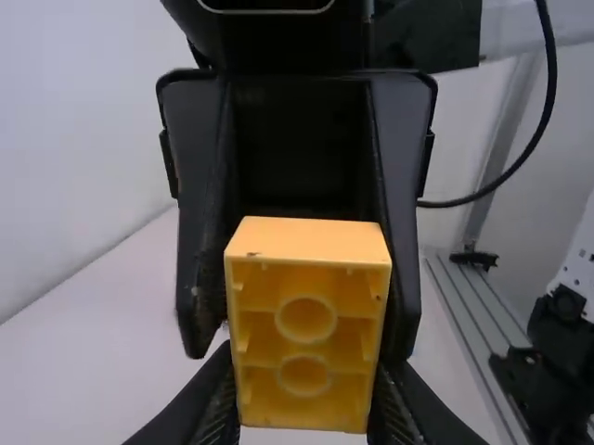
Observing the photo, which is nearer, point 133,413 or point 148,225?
point 133,413

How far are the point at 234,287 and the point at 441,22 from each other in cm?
19.0

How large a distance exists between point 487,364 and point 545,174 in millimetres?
560

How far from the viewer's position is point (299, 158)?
0.132m

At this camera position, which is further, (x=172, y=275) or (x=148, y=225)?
(x=148, y=225)

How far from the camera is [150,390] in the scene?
1.403 feet

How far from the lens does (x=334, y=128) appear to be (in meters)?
0.125

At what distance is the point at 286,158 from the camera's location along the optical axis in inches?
5.16

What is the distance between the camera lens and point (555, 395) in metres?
0.394

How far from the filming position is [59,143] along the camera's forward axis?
0.553 metres

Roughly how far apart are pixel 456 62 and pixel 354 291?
0.619ft

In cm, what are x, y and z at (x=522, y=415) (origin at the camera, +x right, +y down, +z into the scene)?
(26.4, 23.1, 43.6)

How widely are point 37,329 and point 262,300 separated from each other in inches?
22.20

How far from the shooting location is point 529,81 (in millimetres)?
767

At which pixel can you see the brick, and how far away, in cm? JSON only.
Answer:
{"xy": [306, 324], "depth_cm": 7.6}

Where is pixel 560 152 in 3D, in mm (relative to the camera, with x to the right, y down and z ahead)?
(602, -174, 847)

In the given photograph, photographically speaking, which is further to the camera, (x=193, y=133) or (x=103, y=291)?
(x=103, y=291)

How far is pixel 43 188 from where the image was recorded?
1.760 ft
